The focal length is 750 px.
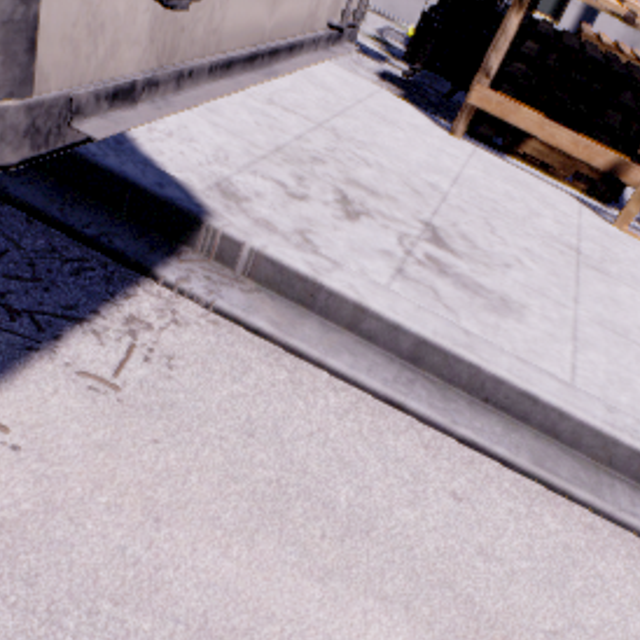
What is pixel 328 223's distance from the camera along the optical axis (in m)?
5.15

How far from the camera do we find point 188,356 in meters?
3.71

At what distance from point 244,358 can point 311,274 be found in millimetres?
732

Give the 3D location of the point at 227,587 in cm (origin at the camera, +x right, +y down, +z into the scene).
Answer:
(-34, 97, 255)

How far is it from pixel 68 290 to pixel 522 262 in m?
3.61

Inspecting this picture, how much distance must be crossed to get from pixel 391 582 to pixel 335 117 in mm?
5298

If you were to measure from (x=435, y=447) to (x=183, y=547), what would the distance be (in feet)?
5.49

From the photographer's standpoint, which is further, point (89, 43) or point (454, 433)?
point (454, 433)

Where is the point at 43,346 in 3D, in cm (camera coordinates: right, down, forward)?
(-123, 14, 333)

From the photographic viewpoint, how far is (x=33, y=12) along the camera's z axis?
130cm

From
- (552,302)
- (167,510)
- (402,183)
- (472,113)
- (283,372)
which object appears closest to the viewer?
(167,510)

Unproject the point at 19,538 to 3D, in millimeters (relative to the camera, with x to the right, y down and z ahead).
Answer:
(-1018, 742, 2398)

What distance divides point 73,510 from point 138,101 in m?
1.50

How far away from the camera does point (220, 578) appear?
8.45ft

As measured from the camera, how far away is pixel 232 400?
3535 millimetres

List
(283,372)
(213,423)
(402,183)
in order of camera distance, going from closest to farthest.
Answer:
1. (213,423)
2. (283,372)
3. (402,183)

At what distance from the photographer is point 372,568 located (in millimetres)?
2919

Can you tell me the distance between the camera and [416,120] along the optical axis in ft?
28.3

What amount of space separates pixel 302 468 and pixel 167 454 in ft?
2.06

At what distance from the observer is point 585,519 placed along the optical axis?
12.6 ft

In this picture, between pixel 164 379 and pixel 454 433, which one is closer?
pixel 164 379

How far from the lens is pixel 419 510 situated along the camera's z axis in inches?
133

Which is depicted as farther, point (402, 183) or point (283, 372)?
point (402, 183)
